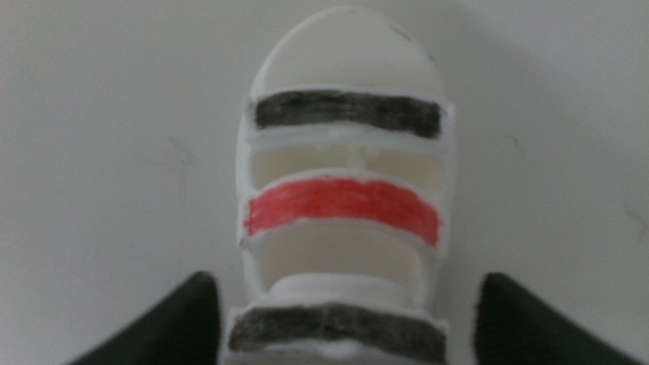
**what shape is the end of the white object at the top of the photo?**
rounded, like a half oval

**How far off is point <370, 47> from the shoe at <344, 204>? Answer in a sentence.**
It's about 0.042 metres.

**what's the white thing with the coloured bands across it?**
it looks like a small toy sandal or slide shoe.

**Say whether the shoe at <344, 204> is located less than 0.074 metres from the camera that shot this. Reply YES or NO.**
NO.

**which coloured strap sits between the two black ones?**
the red one

